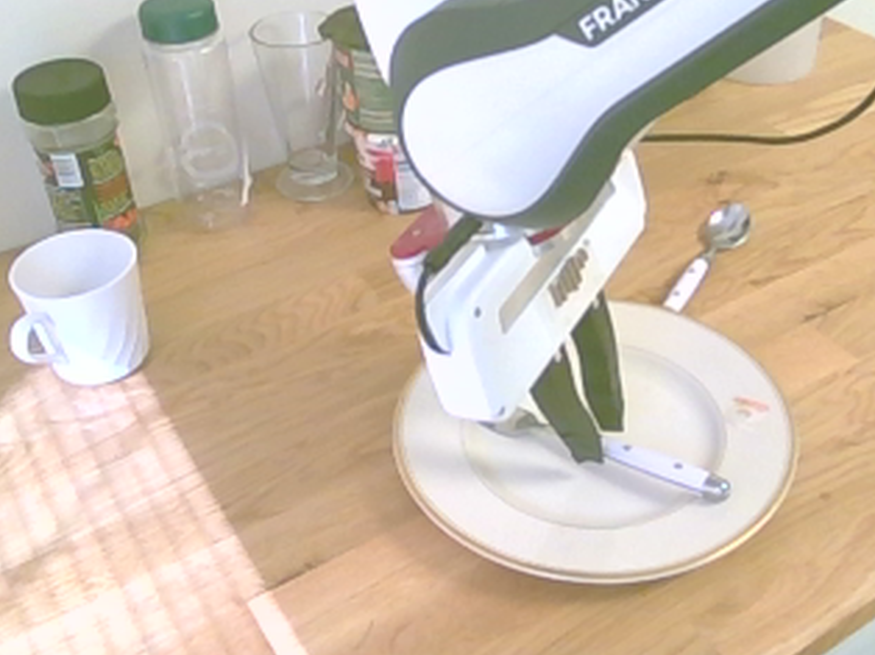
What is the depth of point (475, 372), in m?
0.544
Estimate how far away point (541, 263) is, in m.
0.592
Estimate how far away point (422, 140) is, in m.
0.422
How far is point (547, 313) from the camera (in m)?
0.593
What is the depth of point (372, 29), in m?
0.525
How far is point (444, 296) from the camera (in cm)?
54.0
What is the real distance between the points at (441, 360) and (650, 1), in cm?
24.6
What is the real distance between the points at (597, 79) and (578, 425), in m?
0.308
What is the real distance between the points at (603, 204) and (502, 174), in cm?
23.5
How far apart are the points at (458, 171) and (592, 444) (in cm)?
28.5
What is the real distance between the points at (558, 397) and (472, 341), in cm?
11.3
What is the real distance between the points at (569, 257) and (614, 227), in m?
0.053
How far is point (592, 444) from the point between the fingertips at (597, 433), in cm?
2.4
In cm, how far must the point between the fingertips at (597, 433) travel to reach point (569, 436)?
2.6
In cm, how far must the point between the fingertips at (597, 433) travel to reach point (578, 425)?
3.7
